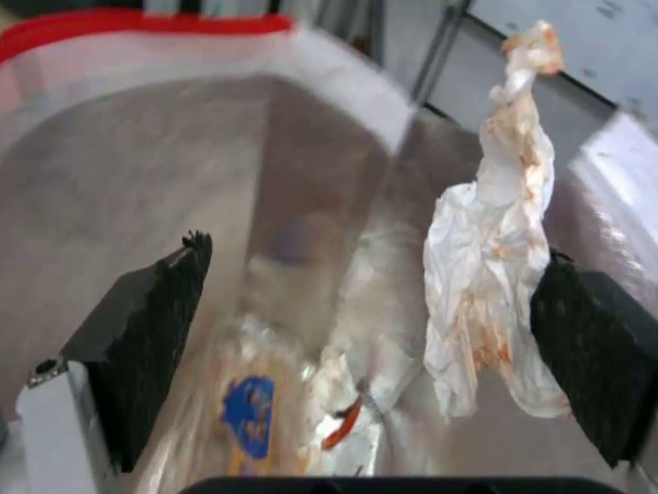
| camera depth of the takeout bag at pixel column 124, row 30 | 189 mm |
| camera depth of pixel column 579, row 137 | 2438 mm |
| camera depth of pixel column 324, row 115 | 272 mm |
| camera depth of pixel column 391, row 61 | 2669 mm |
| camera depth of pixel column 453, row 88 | 2613 mm |
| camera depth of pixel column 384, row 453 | 418 mm |
